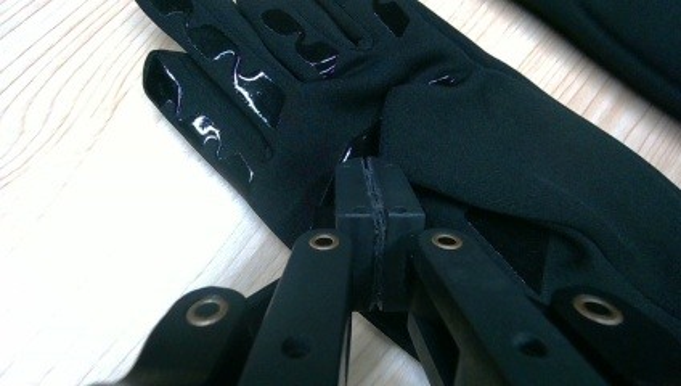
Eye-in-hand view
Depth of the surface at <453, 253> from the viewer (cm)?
Around 7 cm.

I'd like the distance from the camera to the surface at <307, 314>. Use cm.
Around 6 cm.

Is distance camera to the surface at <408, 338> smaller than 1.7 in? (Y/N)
N

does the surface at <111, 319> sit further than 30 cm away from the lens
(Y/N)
N

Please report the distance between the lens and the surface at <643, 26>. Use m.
Its depth is about 0.14 m.

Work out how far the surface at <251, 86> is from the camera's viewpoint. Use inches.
About 4 in.

